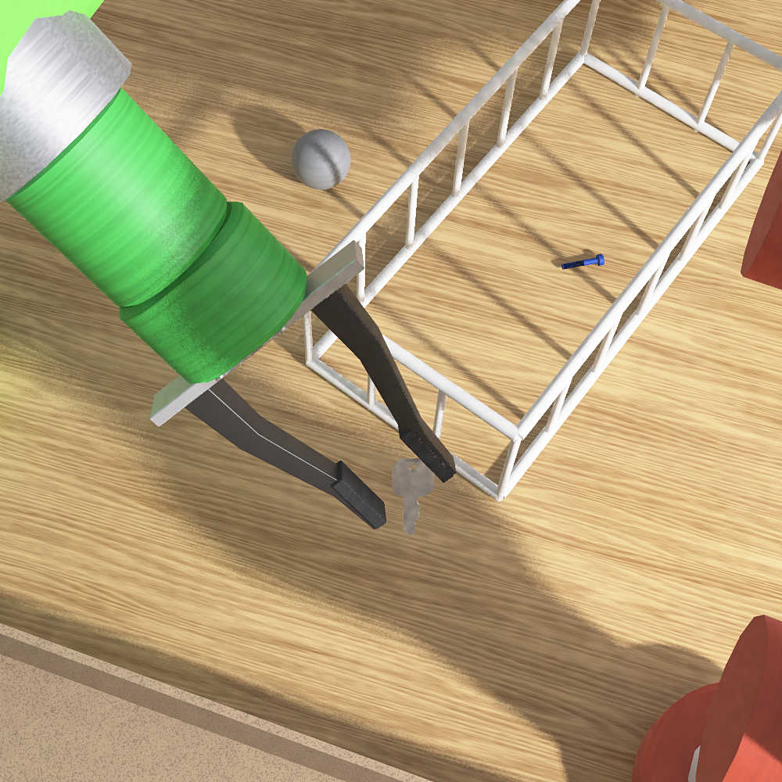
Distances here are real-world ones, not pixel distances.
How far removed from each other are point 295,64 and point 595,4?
214mm

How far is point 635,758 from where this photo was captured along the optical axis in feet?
2.229

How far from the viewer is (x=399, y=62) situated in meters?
0.890

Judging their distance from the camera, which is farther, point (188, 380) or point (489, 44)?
point (489, 44)

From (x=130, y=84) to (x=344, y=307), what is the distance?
433mm

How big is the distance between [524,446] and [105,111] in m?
0.381

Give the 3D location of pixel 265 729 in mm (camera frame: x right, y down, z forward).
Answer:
(-62, 167, 612)

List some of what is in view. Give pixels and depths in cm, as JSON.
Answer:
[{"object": "bolt", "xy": [585, 262], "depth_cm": 81.5}, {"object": "key", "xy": [411, 488], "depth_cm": 57.7}]

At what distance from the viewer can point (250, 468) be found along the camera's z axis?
0.752 metres

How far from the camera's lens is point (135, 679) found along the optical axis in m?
0.621

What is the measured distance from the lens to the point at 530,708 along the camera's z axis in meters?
0.694

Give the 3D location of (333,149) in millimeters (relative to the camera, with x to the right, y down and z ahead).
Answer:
(-38, -158, 810)

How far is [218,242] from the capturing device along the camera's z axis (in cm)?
48.8

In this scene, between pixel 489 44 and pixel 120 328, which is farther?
pixel 489 44

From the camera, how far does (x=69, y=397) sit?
769 millimetres

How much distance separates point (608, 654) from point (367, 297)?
268mm

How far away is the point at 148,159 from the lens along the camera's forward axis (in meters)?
0.471

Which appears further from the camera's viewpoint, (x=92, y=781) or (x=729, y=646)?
(x=729, y=646)
